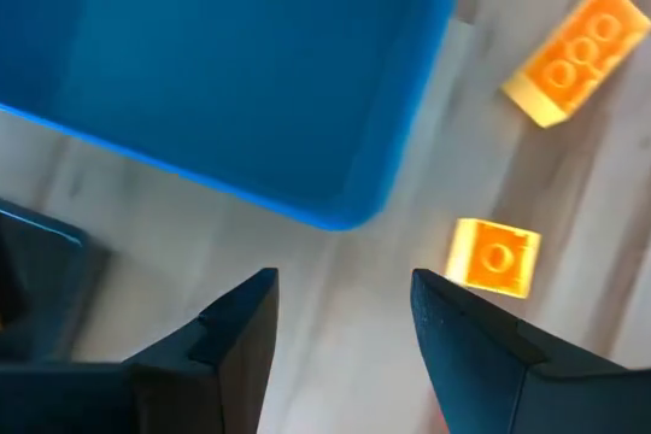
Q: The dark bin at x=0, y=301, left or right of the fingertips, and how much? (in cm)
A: 17 cm to the left.
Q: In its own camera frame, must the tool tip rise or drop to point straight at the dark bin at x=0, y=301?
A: Down.
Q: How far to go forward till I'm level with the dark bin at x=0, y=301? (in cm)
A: Around 8 cm.
